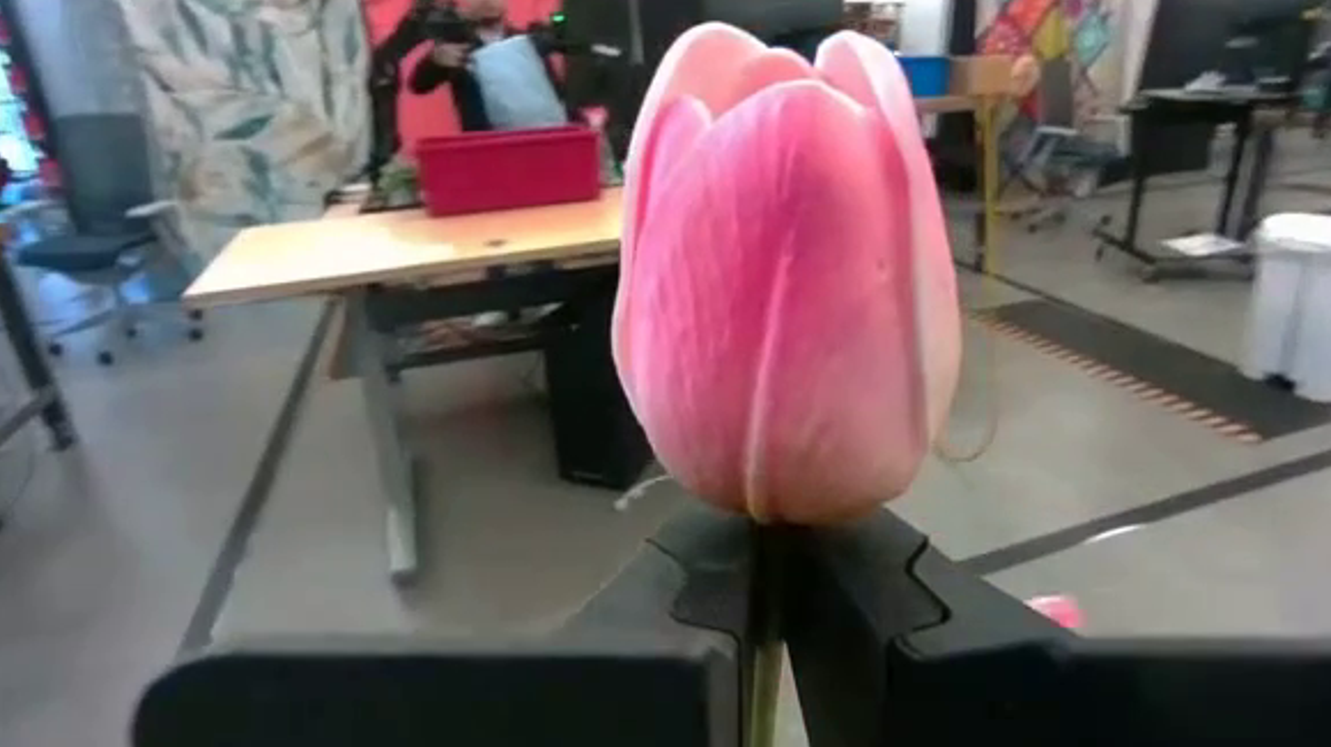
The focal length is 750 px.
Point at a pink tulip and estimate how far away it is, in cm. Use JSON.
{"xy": [787, 299], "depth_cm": 7.4}
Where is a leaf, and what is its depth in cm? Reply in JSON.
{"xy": [249, 125], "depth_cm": 417.8}
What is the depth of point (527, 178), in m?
2.216
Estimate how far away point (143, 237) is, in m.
3.669
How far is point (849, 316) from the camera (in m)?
0.075
